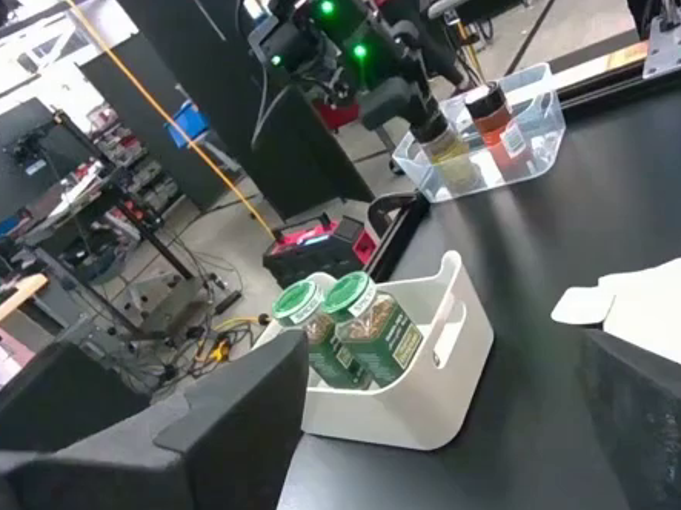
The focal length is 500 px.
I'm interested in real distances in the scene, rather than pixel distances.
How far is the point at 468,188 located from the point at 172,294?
3388mm

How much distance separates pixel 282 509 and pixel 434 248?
1.035ft

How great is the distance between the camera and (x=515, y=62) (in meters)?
3.257

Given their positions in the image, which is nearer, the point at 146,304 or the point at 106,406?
the point at 106,406

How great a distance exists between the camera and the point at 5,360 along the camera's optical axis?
101.76 inches

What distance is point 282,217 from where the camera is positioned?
3.701m

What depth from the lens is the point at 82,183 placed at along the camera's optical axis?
303.8 centimetres

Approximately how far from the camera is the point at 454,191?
629 millimetres

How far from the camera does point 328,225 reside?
2.106 metres

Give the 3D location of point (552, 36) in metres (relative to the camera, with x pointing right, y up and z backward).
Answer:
(1.471, 1.522, -3.307)

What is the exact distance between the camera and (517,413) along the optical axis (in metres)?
0.336

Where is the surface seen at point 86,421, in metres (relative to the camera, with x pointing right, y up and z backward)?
(-1.133, -0.754, -2.369)

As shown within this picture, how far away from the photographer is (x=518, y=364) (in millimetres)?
368

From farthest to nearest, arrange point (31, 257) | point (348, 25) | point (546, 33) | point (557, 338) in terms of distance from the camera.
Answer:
point (546, 33), point (31, 257), point (348, 25), point (557, 338)

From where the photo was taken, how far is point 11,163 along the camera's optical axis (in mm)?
2850

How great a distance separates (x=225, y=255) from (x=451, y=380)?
3.789 metres

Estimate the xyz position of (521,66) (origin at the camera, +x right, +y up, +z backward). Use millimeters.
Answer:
(1217, 1263, -3222)

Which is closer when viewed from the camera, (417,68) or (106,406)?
(417,68)

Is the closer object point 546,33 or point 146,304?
point 546,33

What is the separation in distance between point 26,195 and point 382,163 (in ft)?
6.788

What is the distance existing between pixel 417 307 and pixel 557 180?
22.7 centimetres

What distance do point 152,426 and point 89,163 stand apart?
11.106 ft

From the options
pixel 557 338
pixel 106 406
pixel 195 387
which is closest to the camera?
pixel 195 387
